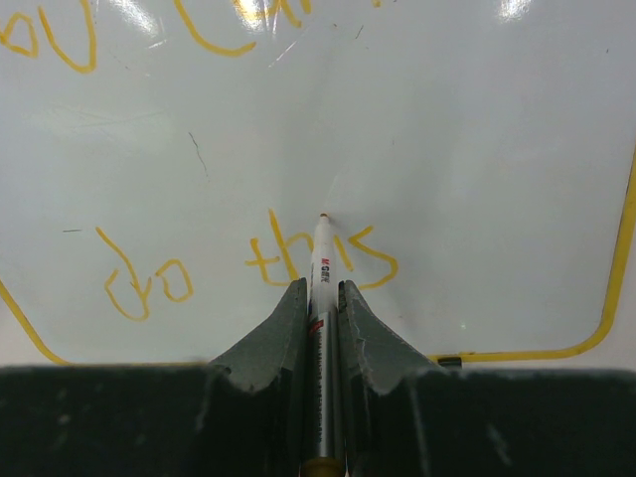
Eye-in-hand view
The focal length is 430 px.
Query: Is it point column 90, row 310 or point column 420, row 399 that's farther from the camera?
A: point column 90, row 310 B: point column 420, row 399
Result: A
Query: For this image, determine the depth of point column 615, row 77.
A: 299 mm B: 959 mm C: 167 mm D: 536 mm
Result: C
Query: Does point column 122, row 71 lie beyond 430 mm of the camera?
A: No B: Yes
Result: A
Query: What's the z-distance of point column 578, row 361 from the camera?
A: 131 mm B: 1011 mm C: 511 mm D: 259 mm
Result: D
